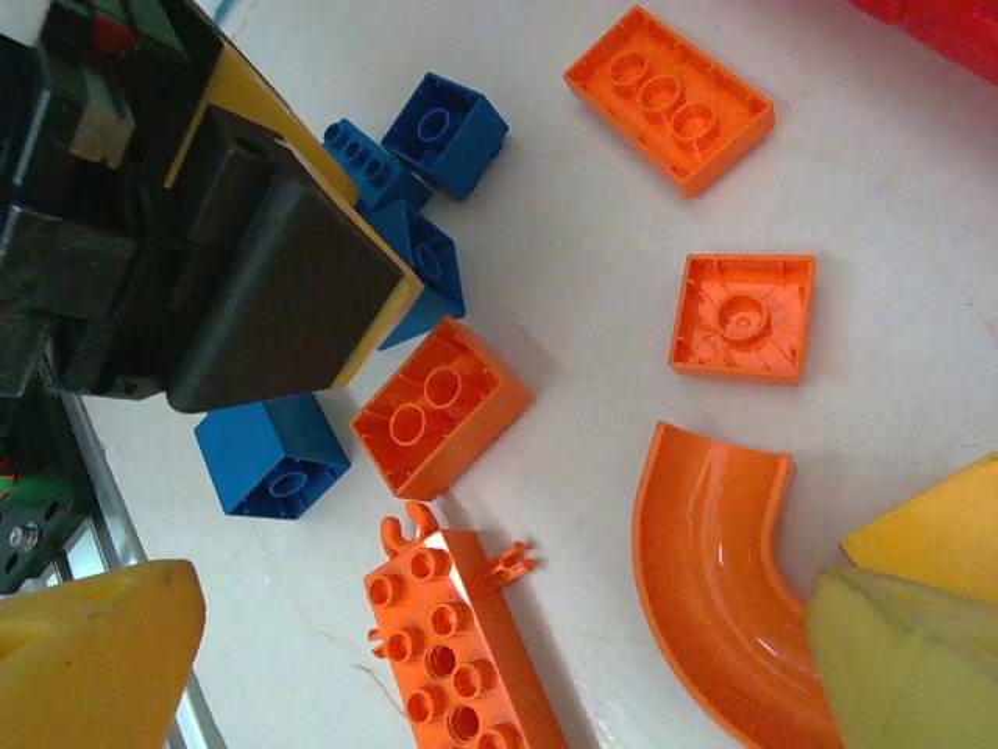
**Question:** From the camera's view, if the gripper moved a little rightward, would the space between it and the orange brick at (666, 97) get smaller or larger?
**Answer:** Smaller

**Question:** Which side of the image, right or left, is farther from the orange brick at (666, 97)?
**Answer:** Left

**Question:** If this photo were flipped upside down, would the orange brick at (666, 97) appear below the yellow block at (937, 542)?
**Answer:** Yes

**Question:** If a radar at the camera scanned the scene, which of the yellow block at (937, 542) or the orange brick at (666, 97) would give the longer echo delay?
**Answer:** The orange brick

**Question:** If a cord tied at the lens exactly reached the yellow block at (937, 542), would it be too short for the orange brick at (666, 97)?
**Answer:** Yes

